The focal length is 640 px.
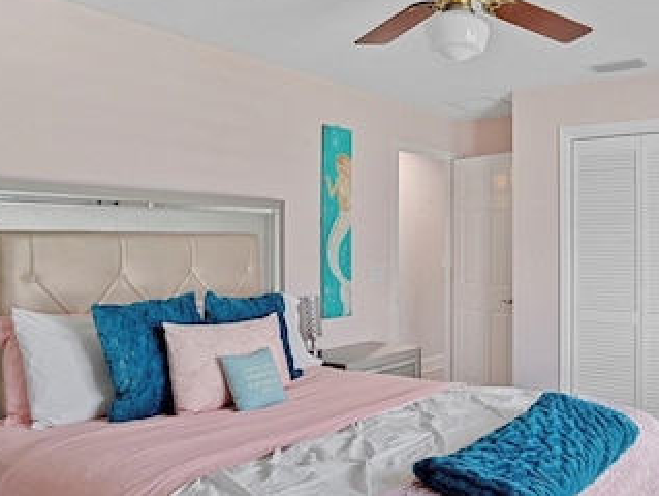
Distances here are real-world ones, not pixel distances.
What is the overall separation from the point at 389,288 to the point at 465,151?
1501mm

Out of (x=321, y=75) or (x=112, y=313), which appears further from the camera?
(x=321, y=75)

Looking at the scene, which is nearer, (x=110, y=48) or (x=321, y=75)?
(x=110, y=48)

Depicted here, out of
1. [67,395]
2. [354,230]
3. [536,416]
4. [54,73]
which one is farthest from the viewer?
[354,230]

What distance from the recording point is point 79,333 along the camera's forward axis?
270 centimetres

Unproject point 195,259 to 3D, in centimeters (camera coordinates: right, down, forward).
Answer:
(-64, 6, 336)

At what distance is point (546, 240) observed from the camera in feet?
13.6

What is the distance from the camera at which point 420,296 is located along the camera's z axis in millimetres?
5722

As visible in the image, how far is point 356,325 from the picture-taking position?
14.5ft

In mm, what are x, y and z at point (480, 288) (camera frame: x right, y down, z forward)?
(1253, 332, 5089)

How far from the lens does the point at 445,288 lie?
535 centimetres

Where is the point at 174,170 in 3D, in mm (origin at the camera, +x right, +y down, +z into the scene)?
(-743, -385, 3407)

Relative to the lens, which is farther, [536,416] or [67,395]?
[67,395]

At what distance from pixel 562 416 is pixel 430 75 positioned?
2595 millimetres

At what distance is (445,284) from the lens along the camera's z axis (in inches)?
211

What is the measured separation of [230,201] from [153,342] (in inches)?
43.5

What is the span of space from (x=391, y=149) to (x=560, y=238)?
1411 millimetres

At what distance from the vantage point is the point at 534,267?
4211 mm

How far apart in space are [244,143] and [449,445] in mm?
2285

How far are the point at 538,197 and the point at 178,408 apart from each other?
276cm

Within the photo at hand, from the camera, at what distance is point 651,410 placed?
12.1ft

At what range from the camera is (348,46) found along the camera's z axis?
3.48 metres

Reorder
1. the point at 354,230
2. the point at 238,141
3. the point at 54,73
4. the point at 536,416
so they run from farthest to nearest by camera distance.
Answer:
the point at 354,230 → the point at 238,141 → the point at 54,73 → the point at 536,416
